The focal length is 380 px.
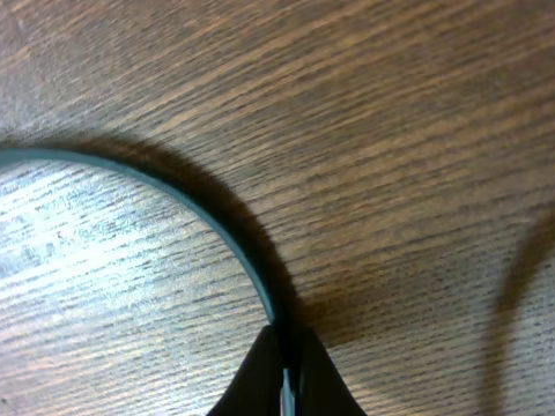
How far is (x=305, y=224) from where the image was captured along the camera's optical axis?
9.2 cm

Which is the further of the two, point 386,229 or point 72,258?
point 72,258

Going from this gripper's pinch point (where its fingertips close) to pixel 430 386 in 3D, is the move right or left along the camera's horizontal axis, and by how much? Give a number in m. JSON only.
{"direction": "right", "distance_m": 0.036}

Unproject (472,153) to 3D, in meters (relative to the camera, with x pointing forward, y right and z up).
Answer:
(0.080, 0.042, 0.012)

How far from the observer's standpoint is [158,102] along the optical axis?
0.303ft

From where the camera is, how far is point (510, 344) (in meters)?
0.088

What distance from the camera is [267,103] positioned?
0.285ft

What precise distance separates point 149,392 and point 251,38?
0.342ft

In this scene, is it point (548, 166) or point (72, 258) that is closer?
point (548, 166)

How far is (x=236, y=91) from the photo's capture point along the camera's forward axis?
8.8cm

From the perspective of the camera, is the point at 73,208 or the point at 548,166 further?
the point at 73,208

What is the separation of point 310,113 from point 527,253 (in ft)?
0.192

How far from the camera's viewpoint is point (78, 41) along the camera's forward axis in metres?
0.093

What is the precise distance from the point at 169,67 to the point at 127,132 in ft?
0.065

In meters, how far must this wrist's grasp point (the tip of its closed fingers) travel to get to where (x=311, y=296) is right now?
0.013

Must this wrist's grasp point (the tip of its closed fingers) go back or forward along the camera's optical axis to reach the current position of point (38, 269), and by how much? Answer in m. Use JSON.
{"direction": "forward", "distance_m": 0.017}

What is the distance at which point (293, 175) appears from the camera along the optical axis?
0.089 metres

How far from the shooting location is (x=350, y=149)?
0.280 ft

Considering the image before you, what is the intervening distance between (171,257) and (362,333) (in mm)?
54

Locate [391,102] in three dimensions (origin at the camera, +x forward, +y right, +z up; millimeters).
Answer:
(81, 25, 23)

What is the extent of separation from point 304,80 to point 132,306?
0.078 metres

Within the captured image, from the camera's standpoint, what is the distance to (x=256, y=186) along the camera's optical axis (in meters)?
0.092

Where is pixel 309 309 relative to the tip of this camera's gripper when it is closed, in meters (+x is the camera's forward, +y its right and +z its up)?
(0.002, 0.005, 0.009)

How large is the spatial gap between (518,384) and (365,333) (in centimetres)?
3.9

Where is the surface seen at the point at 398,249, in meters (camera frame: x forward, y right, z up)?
(0.088, 0.029, -0.010)
